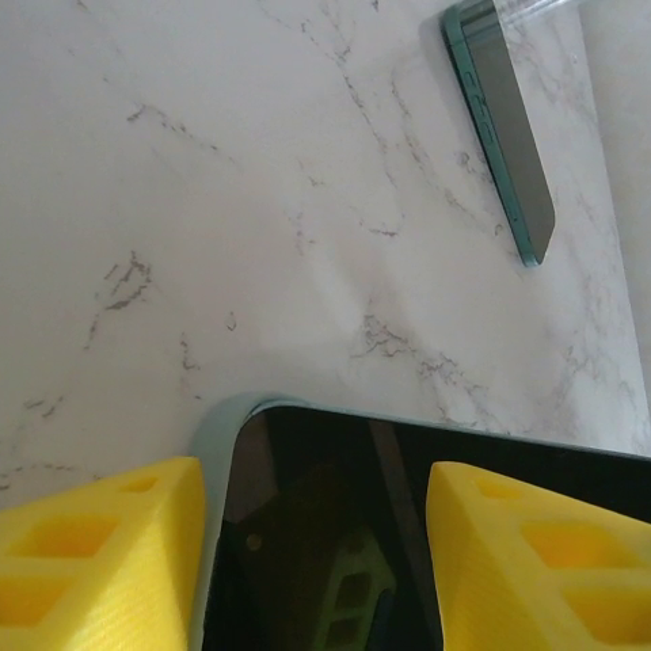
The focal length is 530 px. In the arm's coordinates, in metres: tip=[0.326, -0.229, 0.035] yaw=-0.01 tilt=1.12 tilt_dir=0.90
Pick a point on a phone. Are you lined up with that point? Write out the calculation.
Phone: at (474, 40)
Where the gripper would land if lowered vertically: (267, 486)
Offset right in the image ~ 0.139 m
Offset up in the image ~ 0.211 m
Image right, in the arm's axes = (cos(yaw), sin(yaw)) = (cos(-0.01), sin(-0.01)) = (1.000, -0.010)
Image up, in the arm's axes = (-sin(yaw), cos(yaw)) = (0.010, 1.000)
Move = offset right * image right + offset up * image up = 0.139 * (1.000, -0.010) + 0.211 * (0.010, 1.000) = (0.141, 0.210) m
Goal = tip + move = (0.326, -0.229) + (0.141, 0.210) = (0.467, -0.019) m
Length of the move = sqrt(0.141**2 + 0.210**2) = 0.253 m
Lined up (within 0.02 m)? 0.253 >= 0.02, so no
